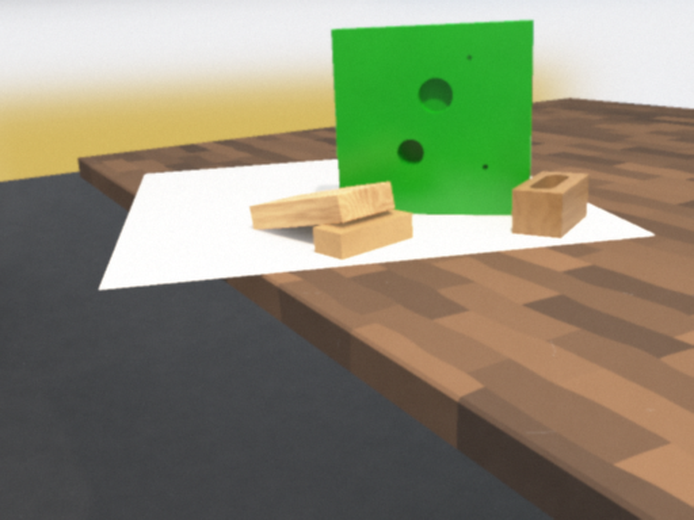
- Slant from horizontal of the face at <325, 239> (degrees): 89
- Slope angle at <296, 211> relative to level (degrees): 90
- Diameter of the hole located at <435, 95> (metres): 0.030
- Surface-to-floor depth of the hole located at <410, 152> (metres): 0.022
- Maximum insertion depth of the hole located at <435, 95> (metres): 0.011
